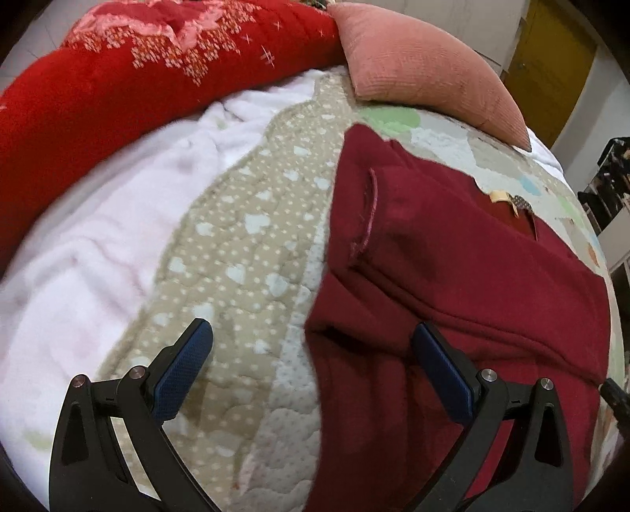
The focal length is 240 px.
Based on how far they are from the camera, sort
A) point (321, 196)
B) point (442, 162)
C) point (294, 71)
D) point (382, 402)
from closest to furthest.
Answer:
point (382, 402) < point (321, 196) < point (442, 162) < point (294, 71)

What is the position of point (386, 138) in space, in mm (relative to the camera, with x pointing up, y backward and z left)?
(144, -257, -90)

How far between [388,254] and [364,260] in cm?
1.3

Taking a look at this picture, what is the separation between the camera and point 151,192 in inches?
7.05

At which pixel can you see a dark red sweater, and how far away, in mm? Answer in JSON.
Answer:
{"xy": [453, 268], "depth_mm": 130}

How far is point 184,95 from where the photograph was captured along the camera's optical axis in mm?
204

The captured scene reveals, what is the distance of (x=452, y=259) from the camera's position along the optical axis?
0.431 ft

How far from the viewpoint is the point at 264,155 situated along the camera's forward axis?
7.98 inches

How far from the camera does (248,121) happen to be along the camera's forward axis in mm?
249

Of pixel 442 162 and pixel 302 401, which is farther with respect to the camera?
pixel 442 162

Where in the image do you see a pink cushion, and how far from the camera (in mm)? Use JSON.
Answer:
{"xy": [425, 67], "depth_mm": 242}

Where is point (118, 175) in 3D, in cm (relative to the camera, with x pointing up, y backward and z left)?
(8.9, -18.8, 20.8)

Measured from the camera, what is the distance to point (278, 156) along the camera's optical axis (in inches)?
8.09

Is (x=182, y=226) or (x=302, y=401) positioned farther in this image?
(x=182, y=226)

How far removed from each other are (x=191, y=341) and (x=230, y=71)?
319 millimetres

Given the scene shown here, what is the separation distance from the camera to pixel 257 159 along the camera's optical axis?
197mm

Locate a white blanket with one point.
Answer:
(91, 244)

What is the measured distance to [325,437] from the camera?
96 mm

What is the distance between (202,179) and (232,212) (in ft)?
0.166

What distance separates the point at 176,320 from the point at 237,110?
10.55 inches

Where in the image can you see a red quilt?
[118, 67]
